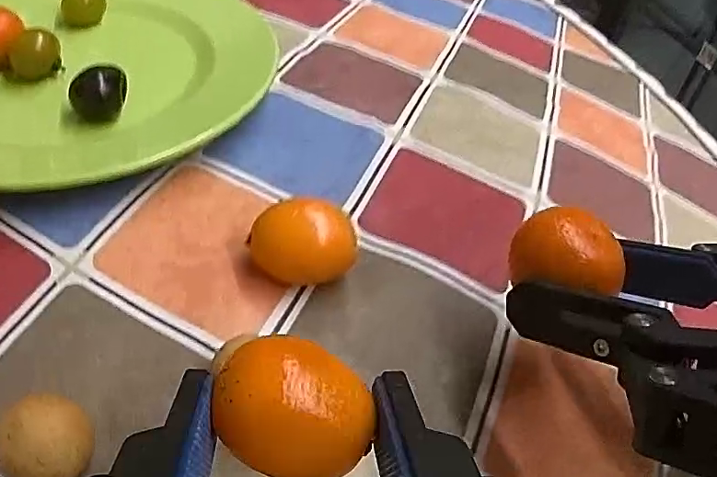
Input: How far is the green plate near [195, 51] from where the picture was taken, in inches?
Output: 11.6 in.
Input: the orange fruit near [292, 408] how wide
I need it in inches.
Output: 1.3 in.
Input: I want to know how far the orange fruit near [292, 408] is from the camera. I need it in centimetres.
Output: 10.5 cm.
